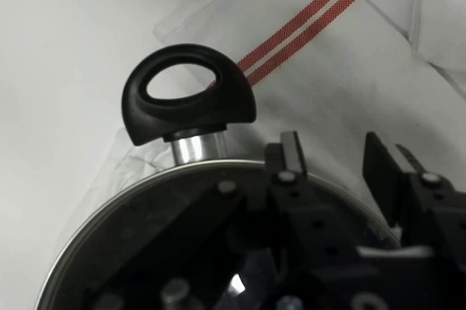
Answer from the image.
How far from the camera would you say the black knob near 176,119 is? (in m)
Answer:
0.240
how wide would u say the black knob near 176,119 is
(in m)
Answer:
0.077
